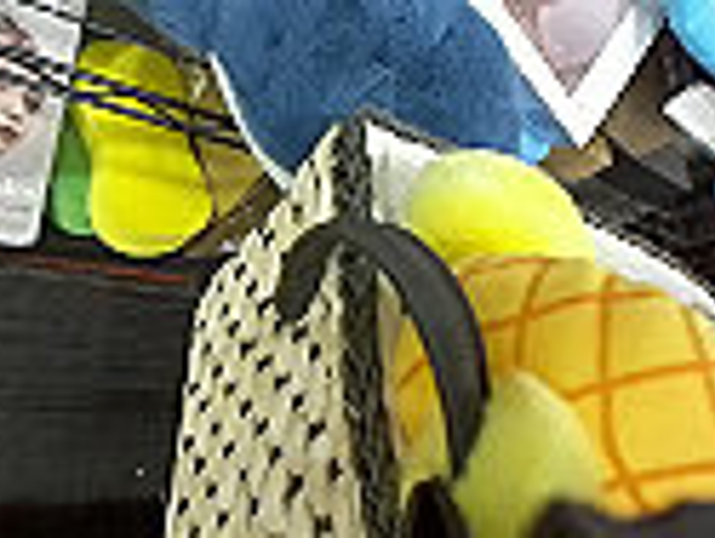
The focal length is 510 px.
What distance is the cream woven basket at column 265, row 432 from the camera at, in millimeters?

Roughly 151 mm.

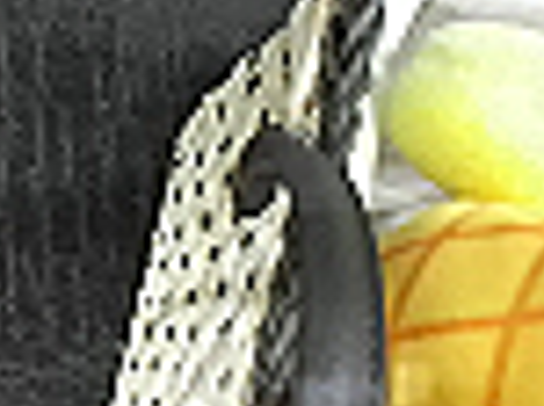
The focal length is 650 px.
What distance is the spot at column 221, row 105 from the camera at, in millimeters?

Roughly 276 mm.

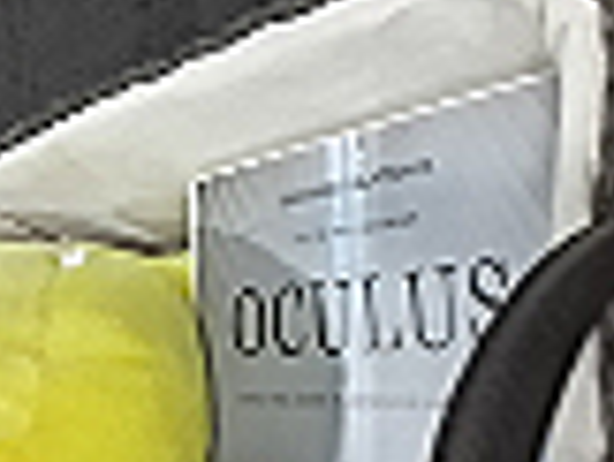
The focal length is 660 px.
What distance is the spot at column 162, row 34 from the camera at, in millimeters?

Roughly 648 mm.

